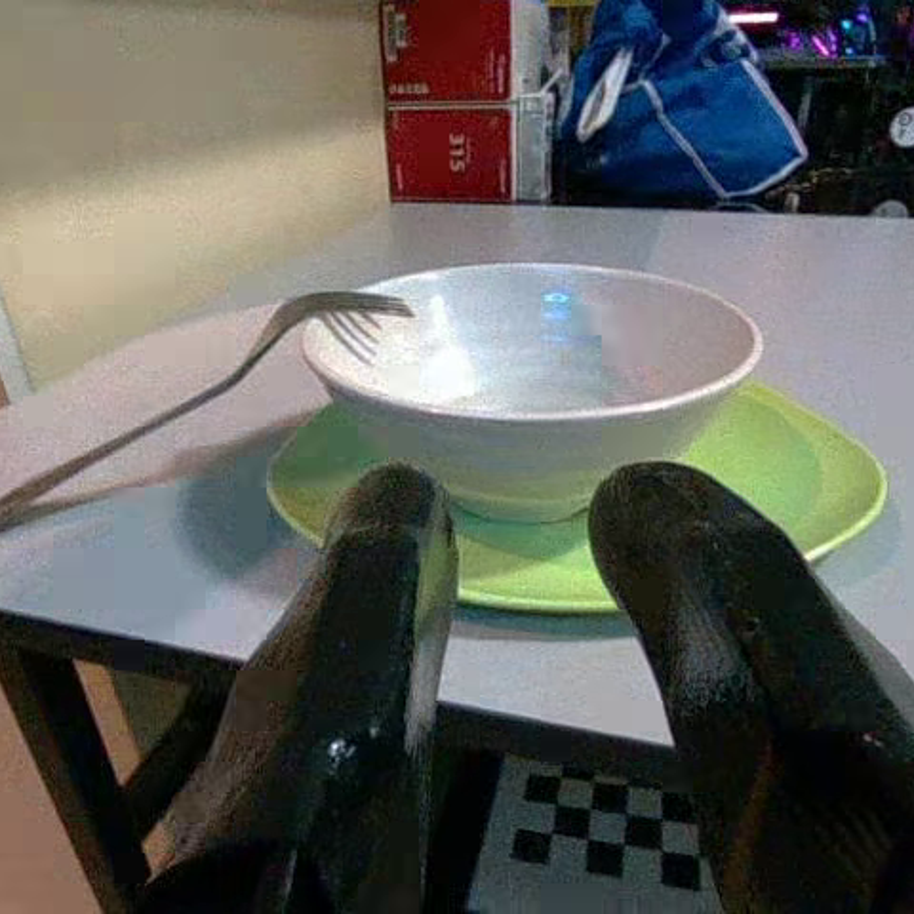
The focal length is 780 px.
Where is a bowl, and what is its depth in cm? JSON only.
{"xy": [532, 379], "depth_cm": 33.1}
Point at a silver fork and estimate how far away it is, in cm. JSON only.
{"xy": [16, 505], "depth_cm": 30.9}
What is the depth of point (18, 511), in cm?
30.9
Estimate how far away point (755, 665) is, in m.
0.06
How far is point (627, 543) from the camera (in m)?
0.09
